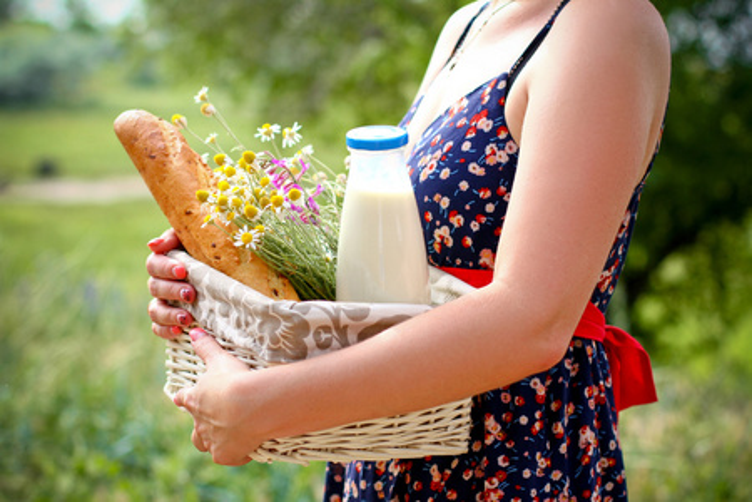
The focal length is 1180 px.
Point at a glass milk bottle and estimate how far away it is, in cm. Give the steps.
Location: (380, 223)
Edges: (375, 126), (385, 302)
Span in the image = sqrt((385 - 375)^2 + (302 - 126)^2) = 176 px
Physical span: about 13.9 cm
Distance from the camera = focal length * physical span / span in the image = 1180 * 13.9 / 176 = 93.2 cm
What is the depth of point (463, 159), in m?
0.97
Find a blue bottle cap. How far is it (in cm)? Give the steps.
Location: (376, 138)
Edges: (346, 139), (406, 136)
Span in the image = sqrt((406 - 346)^2 + (139 - 136)^2) = 60 px
Physical span: about 4.7 cm
Distance from the camera = focal length * physical span / span in the image = 1180 * 4.7 / 60 = 92.4 cm
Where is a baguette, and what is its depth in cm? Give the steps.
Location: (182, 201)
Edges: (124, 112), (273, 298)
Span in the image = sqrt((273 - 124)^2 + (298 - 112)^2) = 238 px
Physical span: about 20.5 cm
Distance from the camera = focal length * physical span / span in the image = 1180 * 20.5 / 238 = 101.6 cm
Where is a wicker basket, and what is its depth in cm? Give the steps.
Location: (308, 342)
Edges: (181, 305), (468, 435)
Span in the image = sqrt((468 - 181)^2 + (435 - 305)^2) = 315 px
Physical span: about 24.0 cm
Distance from the camera = focal length * physical span / span in the image = 1180 * 24.0 / 315 = 89.9 cm
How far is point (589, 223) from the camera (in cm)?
85.2
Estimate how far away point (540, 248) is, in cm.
84.5
